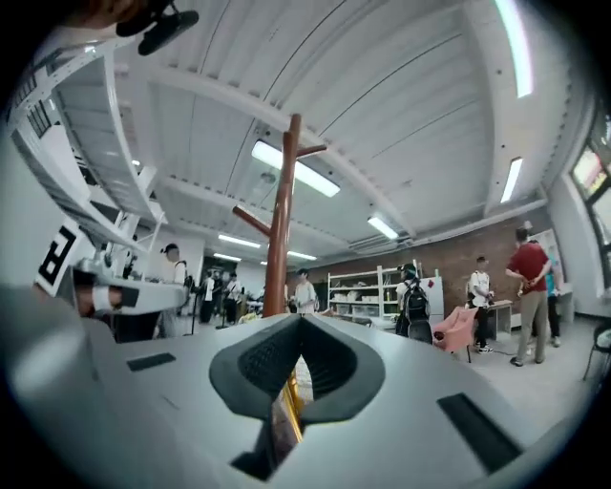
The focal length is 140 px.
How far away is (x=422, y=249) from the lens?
3.354 meters

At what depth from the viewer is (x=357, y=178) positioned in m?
1.871

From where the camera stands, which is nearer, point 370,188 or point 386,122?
point 386,122

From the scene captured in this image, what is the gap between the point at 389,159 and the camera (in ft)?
5.449

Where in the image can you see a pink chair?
(456, 329)

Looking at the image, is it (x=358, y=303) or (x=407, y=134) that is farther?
(x=358, y=303)

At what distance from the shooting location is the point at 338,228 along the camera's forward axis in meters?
3.913

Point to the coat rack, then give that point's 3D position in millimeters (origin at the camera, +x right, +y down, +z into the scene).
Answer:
[282, 210], at (-42, -59, 255)

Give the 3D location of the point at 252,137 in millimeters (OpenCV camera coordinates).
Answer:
(-660, -1326, 1507)

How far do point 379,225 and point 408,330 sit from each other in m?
1.906

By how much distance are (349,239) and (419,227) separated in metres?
2.103

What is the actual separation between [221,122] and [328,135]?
1288mm

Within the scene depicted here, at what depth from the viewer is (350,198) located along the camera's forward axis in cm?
258.6

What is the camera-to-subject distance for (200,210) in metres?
3.199

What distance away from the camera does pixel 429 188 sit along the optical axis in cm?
201.6

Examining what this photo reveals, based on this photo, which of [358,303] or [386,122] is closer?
[386,122]

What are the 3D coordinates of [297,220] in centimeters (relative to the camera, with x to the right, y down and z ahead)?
(-20.2, -57.7, 357.5)

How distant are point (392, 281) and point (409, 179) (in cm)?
298.9

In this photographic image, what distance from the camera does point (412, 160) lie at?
5.233ft
